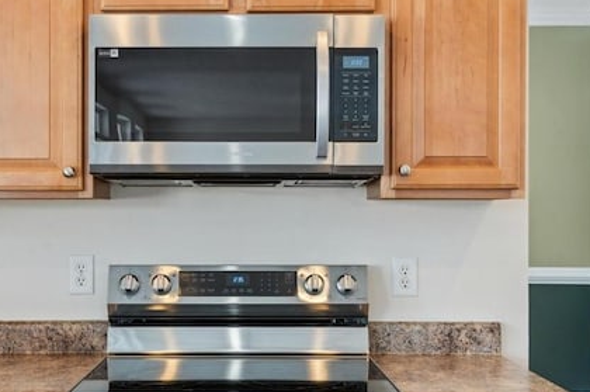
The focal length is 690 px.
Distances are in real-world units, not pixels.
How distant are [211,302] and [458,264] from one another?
0.77 m

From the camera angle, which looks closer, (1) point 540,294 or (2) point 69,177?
(2) point 69,177

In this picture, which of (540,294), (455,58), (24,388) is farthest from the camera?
(540,294)

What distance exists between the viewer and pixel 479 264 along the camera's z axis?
2153 millimetres

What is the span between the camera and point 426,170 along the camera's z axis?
1.83 metres

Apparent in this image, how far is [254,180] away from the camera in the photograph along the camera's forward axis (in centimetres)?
194

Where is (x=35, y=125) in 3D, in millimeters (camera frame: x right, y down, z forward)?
(-681, -185, 1760)

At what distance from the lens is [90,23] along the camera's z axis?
1.74m

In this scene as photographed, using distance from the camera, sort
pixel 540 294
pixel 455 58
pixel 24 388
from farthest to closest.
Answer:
1. pixel 540 294
2. pixel 455 58
3. pixel 24 388

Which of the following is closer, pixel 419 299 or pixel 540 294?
pixel 419 299

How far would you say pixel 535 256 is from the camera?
457 centimetres

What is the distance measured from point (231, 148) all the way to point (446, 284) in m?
0.84

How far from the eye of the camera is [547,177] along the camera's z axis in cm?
460

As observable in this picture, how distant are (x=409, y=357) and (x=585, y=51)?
10.8 feet

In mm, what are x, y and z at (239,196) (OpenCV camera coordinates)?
(-172, 0, 2109)

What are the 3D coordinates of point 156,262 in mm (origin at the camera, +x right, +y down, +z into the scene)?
(-426, 204, 2082)

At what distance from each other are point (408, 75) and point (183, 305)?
0.90 metres

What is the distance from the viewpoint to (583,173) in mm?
4605

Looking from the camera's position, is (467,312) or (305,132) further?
(467,312)

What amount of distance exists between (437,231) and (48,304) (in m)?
1.22

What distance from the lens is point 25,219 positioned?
6.74 feet

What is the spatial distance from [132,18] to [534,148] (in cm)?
345

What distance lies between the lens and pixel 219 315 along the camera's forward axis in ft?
6.56
